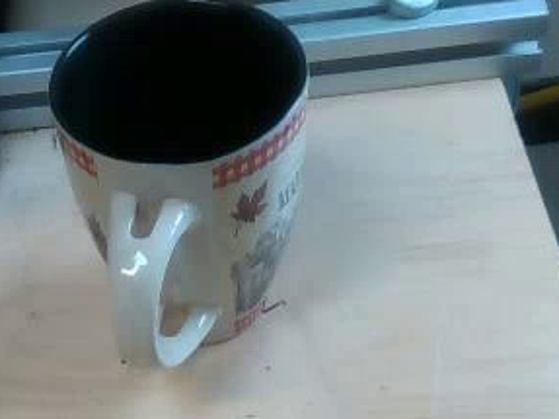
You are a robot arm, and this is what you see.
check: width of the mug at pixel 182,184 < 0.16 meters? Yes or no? yes
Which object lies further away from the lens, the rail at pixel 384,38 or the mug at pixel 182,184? The farther one is the rail.
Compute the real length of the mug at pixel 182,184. I make the mug at pixel 182,184 about 11.6 centimeters.
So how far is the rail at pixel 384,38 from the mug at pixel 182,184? They're about 18.4 centimeters apart.
